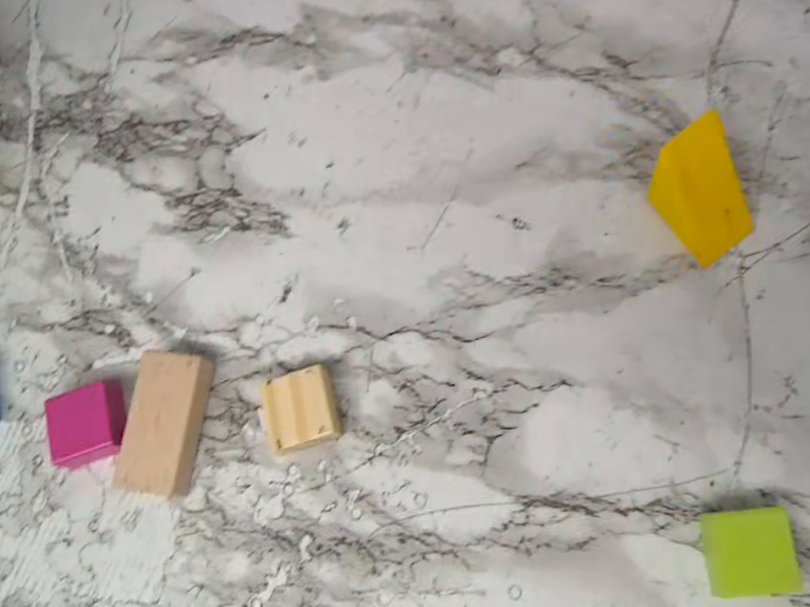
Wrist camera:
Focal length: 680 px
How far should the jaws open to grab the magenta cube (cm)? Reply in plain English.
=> Edge to edge, the magenta cube spans 3.4 centimeters.
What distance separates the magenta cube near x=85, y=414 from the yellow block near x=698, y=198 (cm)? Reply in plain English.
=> The actual distance between the magenta cube near x=85, y=414 and the yellow block near x=698, y=198 is close to 28.4 centimeters.
